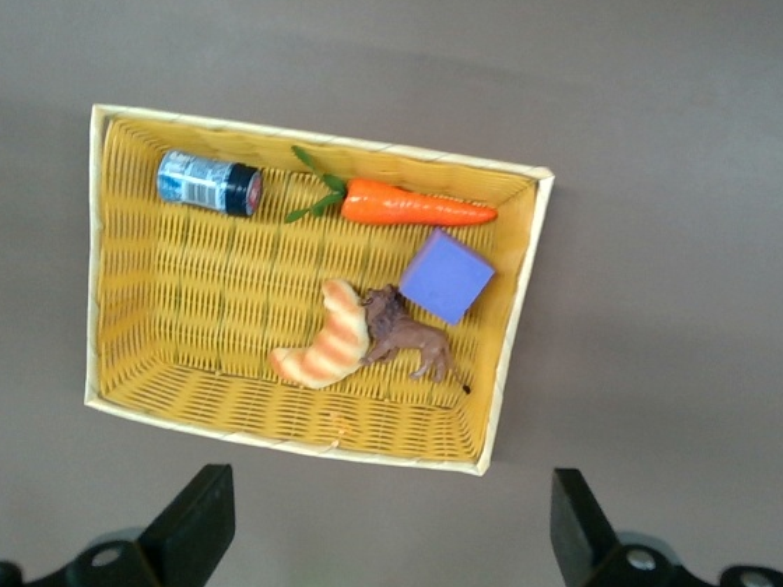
Operator: Depth to the carrot near (372, 203), please. Give it in m.
Robot: 0.49
Operator: Depth to the purple block, please. Give it in m.
Robot: 0.48
Operator: Depth to the yellow basket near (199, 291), please. Give it in m.
Robot: 0.54
Operator: How far left or right of the fingertips is the yellow basket (m)? Count right as positive.
Robot: -0.22
Operator: To center the gripper's aim on the carrot near (372, 203), which vertical direction in the camera picture?
Robot: up
Operator: how much do we shift the wrist sideways to center the fingers on the carrot near (372, 203)
Give it in m. Use signs: + is right.
Robot: -0.04
Operator: how much do we translate the arm in the plane normal to the approach direction to target the purple block
Give it in m. Use signs: + is right and down.
Robot: 0.03, -0.03
